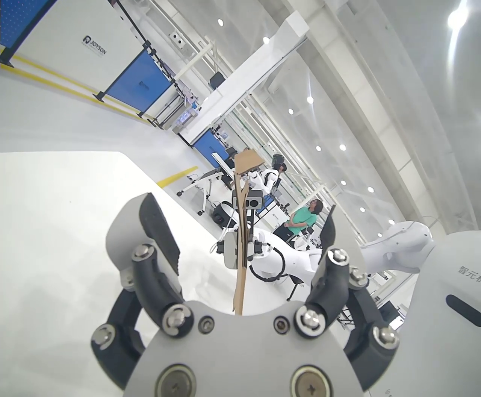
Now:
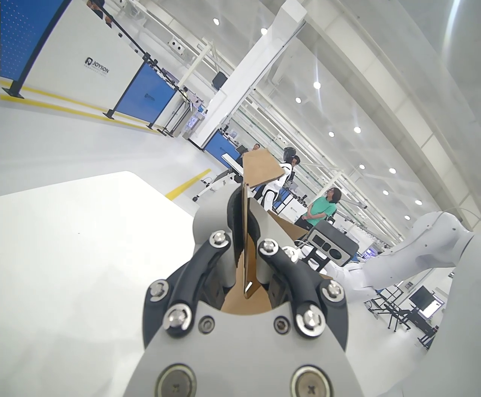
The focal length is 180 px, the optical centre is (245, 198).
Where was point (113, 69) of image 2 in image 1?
[110, 51]
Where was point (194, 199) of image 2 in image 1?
[178, 194]
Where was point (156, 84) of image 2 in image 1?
[152, 73]
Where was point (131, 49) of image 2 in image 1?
[132, 33]
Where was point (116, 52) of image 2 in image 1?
[116, 35]
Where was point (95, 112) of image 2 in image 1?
[85, 92]
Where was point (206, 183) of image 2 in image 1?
[192, 180]
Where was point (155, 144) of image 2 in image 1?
[143, 134]
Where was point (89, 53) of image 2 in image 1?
[88, 31]
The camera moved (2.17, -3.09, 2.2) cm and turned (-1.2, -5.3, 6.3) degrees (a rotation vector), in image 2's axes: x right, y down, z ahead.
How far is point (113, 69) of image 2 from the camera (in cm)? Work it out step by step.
In image 1: (110, 51)
Lens distortion: too large to triangulate
Depth by eye ≈ 218.6 cm
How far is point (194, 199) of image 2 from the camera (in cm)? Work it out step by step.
In image 1: (178, 194)
Lens distortion: small
Corrected for the turn = (178, 194) rotated by (1.2, 5.3, -6.3) degrees = (196, 197)
Disparity in x = 196 - 194 = 2 px, too small to triangulate
Depth by eye ≈ 244.9 cm
